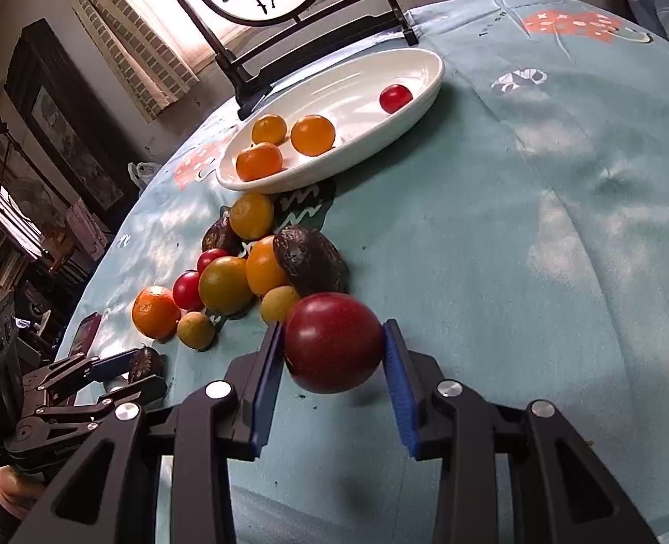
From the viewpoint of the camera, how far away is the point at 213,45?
48.1cm

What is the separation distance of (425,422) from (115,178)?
73.55 inches

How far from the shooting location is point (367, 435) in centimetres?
12.0

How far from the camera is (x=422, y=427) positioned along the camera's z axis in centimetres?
6.8

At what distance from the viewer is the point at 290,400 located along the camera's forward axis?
0.15 metres

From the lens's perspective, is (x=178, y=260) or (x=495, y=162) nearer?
(x=495, y=162)

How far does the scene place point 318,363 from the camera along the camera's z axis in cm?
10.1

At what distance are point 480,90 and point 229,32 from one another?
126.2 centimetres

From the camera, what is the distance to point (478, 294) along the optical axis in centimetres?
13.2

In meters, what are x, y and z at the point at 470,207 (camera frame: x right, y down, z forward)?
(0.075, -0.035, 0.162)

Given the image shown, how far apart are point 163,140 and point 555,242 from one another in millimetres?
1776

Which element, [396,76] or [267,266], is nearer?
[267,266]

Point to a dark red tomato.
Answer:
[335,348]

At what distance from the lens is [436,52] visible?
30.8cm

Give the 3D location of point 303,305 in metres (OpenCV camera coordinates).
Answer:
(-0.011, 0.012, 0.111)

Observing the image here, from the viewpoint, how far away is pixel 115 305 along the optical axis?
352 millimetres

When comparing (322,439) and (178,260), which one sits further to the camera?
(178,260)

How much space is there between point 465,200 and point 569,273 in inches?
3.00
